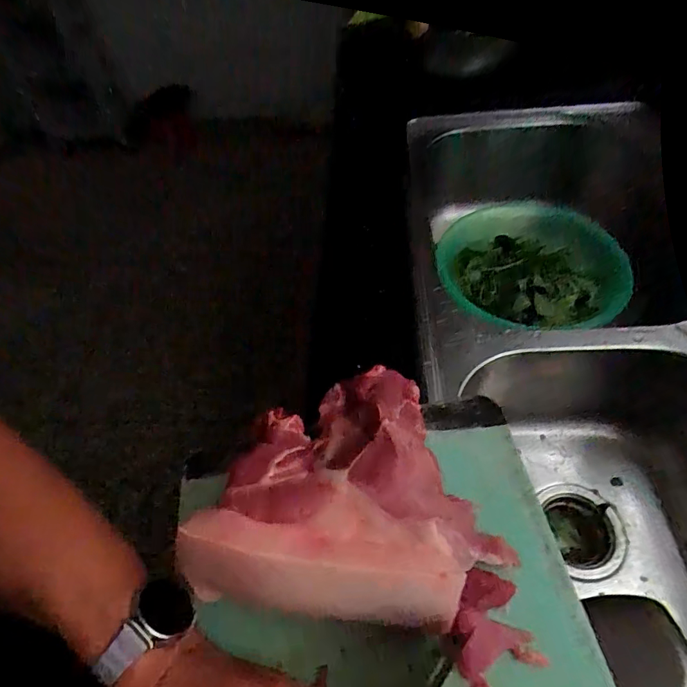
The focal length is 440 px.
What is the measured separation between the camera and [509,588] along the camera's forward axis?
1.042ft

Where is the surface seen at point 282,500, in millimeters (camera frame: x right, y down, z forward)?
(-41, 106, 296)

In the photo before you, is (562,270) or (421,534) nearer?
(421,534)

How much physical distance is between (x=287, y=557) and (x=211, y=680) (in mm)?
90

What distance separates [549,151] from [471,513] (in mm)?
709

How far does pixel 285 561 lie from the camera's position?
26.3 centimetres

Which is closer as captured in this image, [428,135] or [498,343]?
[498,343]

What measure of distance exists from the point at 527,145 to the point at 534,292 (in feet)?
0.881

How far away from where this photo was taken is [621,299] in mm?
670

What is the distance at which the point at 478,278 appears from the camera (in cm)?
73.9

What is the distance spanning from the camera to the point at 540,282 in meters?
0.736

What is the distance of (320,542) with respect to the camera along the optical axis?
273mm

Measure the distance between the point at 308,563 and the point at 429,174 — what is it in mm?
729

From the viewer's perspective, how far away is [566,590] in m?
0.322

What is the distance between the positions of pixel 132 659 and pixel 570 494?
51.7 centimetres

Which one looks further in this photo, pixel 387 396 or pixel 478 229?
pixel 478 229

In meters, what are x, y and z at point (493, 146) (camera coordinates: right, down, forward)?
(0.260, -0.343, 0.767)

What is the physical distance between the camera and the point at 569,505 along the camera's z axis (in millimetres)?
560

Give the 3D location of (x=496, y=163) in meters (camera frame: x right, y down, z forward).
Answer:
(0.276, -0.326, 0.797)

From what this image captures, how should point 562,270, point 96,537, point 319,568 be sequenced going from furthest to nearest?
point 562,270
point 96,537
point 319,568

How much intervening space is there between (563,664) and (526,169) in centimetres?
77.2

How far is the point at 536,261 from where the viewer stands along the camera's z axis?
0.747 metres

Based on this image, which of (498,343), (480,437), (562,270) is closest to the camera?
(480,437)
